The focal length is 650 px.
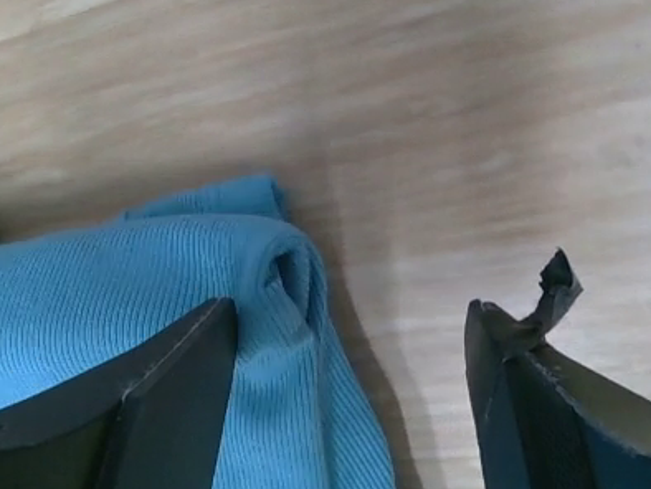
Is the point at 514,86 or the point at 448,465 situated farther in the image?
the point at 448,465

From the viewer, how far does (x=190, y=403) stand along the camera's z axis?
4.39 inches

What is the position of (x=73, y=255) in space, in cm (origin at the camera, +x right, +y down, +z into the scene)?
(-6.5, 0.3, 17.0)

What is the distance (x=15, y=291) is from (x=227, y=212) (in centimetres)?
5.7

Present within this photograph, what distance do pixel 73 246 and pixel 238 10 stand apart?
2.95 inches

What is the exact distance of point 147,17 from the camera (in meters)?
0.174

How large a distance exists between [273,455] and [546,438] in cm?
9.5

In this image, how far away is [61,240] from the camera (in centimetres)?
17.8

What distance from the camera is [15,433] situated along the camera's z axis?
7.2 centimetres

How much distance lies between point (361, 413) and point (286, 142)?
7.7 cm

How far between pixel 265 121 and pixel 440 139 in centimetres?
4.7

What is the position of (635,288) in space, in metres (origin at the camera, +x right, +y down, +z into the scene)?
(0.078, 0.011, 0.159)

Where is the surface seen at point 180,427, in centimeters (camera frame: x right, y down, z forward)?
(-2.3, 3.0, 10.6)

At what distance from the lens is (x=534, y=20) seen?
0.145 metres

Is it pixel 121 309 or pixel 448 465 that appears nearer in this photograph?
pixel 121 309

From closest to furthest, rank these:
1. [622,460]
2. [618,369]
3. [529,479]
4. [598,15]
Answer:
[622,460] → [529,479] → [598,15] → [618,369]

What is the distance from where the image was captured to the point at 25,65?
192mm

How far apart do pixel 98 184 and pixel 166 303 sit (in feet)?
0.204

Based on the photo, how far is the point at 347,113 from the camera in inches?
6.56

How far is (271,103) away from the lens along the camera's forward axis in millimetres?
172

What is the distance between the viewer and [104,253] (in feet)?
0.549

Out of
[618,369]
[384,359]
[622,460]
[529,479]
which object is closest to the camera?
[622,460]

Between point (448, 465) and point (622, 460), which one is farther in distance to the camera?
point (448, 465)
